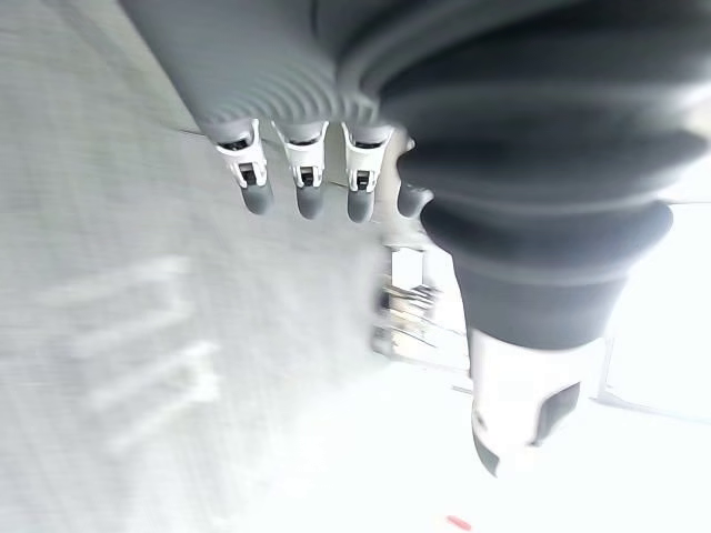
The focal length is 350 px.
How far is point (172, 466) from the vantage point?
2.820 feet

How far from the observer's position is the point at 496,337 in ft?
0.361

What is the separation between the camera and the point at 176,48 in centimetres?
7.3

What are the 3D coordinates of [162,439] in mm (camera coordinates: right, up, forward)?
(-479, -377, 830)

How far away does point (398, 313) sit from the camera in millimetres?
1703

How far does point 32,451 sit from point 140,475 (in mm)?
241

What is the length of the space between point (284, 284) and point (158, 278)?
0.379 metres

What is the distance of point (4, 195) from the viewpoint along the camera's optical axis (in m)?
0.549

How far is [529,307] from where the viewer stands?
0.095 meters

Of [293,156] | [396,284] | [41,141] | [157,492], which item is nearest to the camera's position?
[293,156]

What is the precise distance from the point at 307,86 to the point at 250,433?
3.794 ft

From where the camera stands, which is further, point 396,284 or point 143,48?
point 396,284

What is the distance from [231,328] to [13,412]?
1.464 ft

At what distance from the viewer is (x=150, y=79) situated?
702 mm

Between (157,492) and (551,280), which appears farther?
(157,492)

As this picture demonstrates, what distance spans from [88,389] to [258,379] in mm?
439

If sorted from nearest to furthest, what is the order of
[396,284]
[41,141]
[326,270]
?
1. [41,141]
2. [326,270]
3. [396,284]

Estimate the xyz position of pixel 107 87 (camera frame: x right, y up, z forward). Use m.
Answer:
(-0.476, 0.367, 0.644)

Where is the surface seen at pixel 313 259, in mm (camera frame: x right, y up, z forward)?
(-163, 83, 1175)

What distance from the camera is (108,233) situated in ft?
2.225

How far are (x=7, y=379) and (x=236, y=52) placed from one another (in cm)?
80.5

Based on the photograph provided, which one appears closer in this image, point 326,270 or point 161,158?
point 161,158

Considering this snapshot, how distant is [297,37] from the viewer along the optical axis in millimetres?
56
